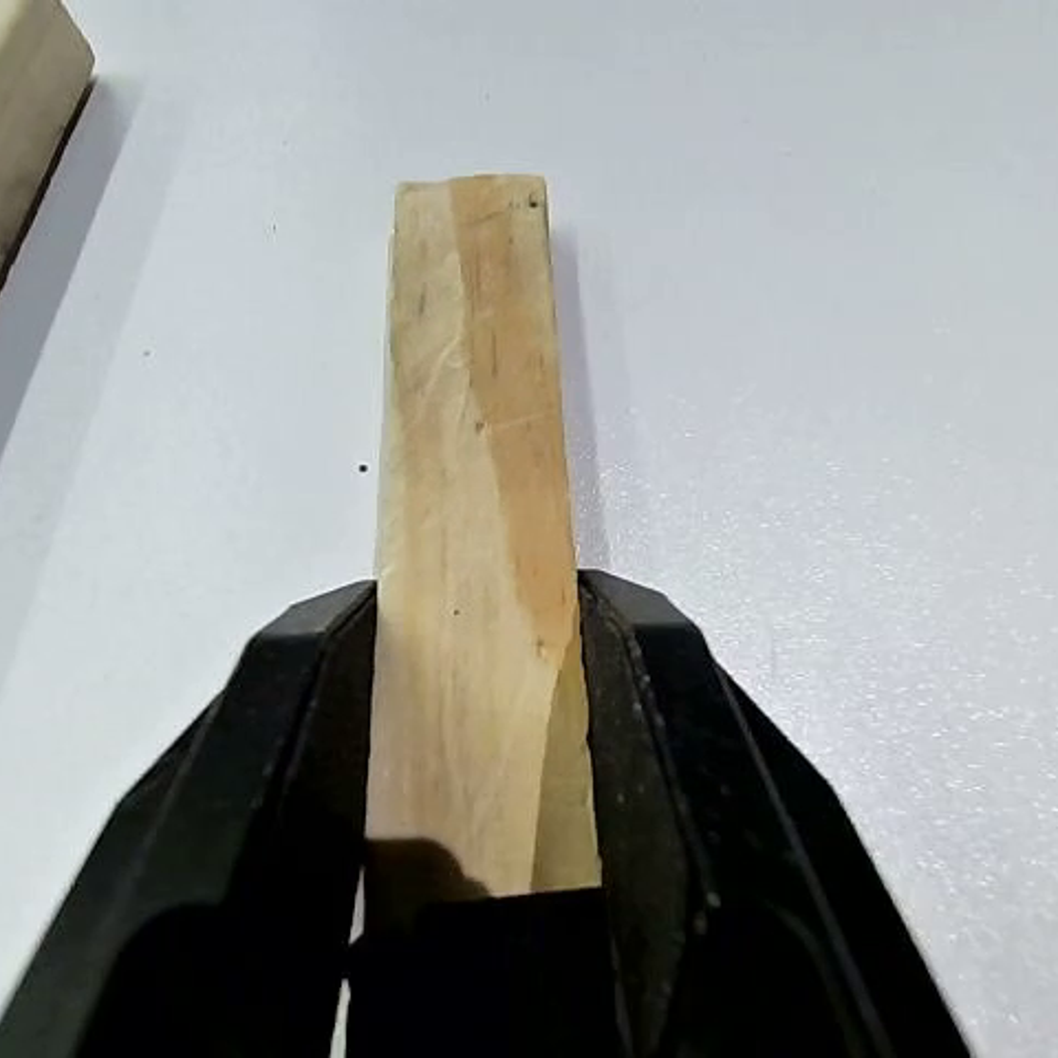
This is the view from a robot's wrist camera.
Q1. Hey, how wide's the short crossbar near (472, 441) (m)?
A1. about 0.030m

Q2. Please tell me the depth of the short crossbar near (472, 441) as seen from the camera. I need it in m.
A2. about 0.111m

